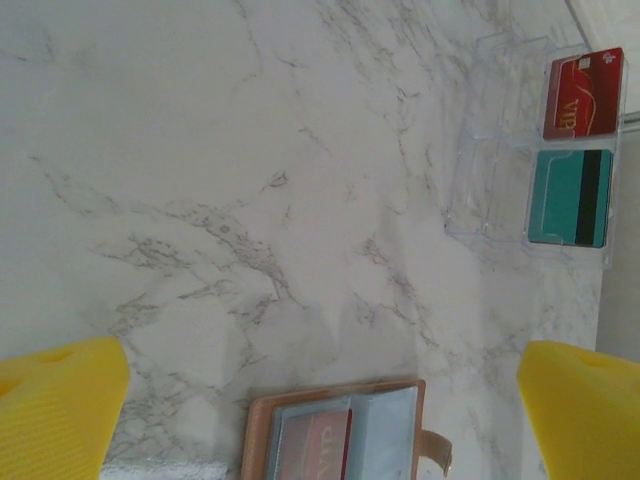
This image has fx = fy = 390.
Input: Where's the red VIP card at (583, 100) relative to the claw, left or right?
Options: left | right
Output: right
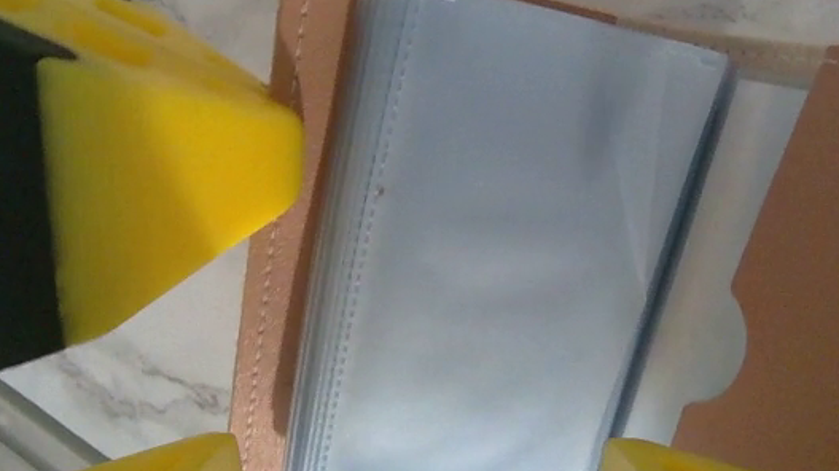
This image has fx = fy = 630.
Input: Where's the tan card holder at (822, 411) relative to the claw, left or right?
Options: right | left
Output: right
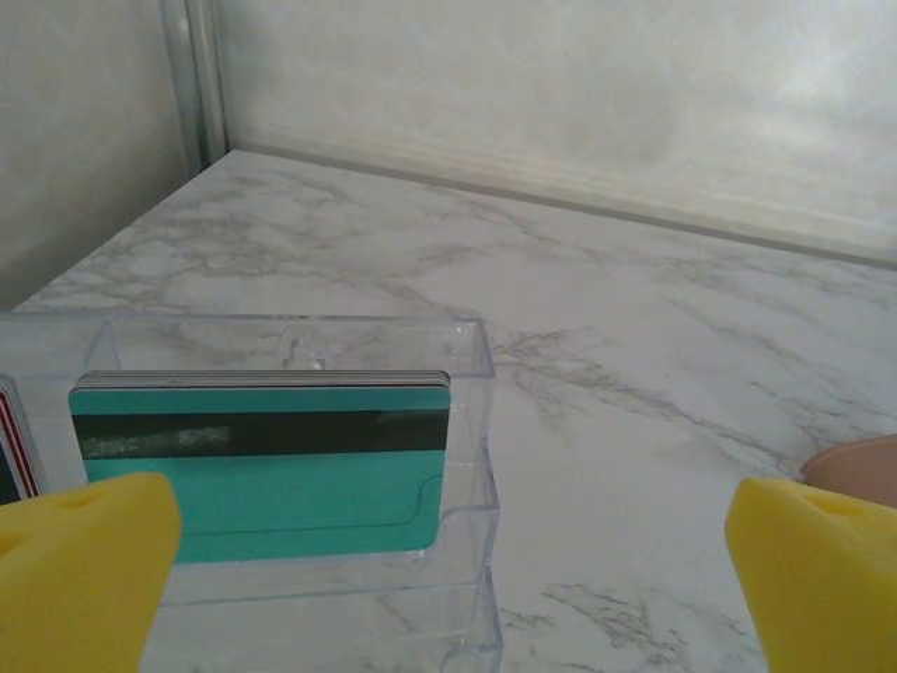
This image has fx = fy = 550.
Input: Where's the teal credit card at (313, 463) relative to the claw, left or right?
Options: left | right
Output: left
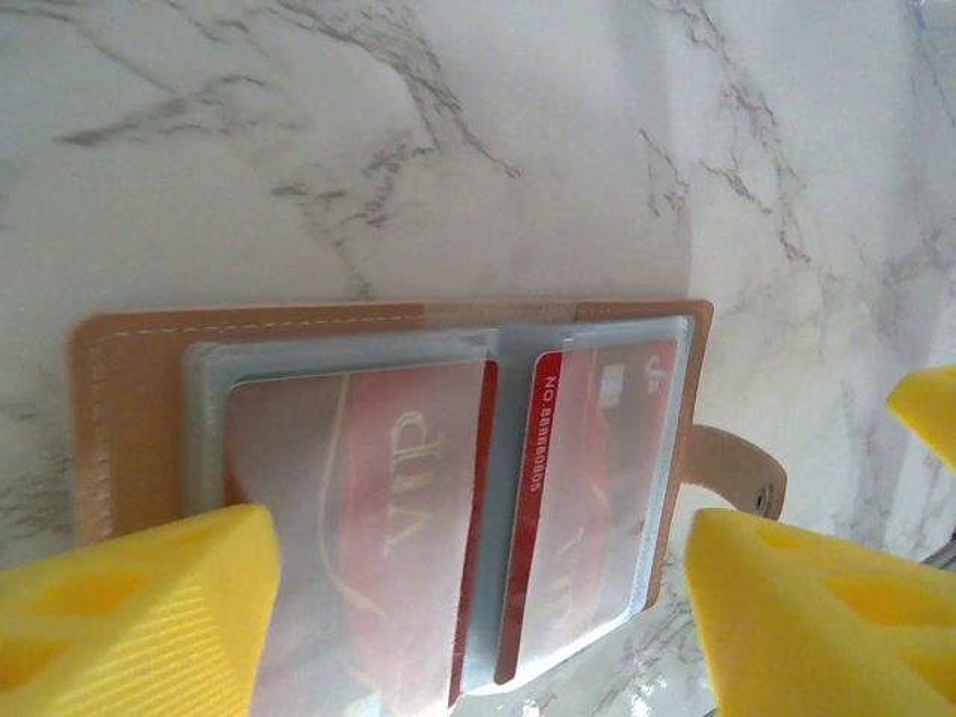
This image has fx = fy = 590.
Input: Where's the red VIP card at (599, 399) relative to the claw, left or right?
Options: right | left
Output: right
